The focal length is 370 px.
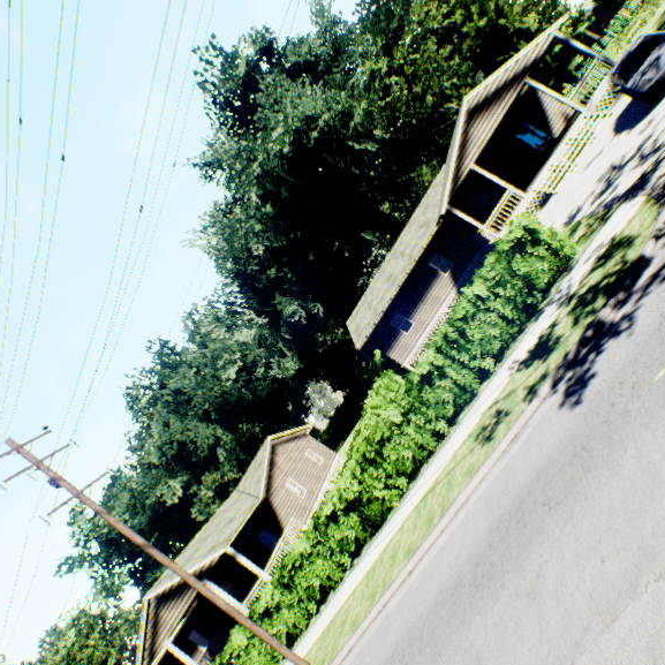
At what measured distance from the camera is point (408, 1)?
34.8 metres

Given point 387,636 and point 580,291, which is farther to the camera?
point 580,291

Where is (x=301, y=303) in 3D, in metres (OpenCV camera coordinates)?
(-3.37, -3.23, 40.66)

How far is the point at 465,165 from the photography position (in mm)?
20083

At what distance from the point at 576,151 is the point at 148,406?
69.8 m

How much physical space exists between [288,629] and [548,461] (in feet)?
44.1

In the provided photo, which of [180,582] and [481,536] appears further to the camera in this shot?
[180,582]

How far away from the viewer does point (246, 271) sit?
134 ft

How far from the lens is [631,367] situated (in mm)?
5844

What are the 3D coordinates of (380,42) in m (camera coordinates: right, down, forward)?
(4.89, -29.18, 36.05)

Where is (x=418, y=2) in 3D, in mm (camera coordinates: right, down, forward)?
(8989, -34197, 36990)

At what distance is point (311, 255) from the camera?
39286mm

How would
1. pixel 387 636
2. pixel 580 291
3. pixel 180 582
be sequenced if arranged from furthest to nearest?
pixel 180 582 → pixel 580 291 → pixel 387 636

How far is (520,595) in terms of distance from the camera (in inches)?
208

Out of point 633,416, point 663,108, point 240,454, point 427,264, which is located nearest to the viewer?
point 633,416

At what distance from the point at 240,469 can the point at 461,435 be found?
5585 centimetres

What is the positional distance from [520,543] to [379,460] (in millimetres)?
7123

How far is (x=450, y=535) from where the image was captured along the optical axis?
8.23 m

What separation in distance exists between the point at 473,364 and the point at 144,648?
24998mm

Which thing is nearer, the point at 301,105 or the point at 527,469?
the point at 527,469

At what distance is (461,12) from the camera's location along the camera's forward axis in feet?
127

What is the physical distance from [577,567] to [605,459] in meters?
1.53

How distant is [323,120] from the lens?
3330 centimetres
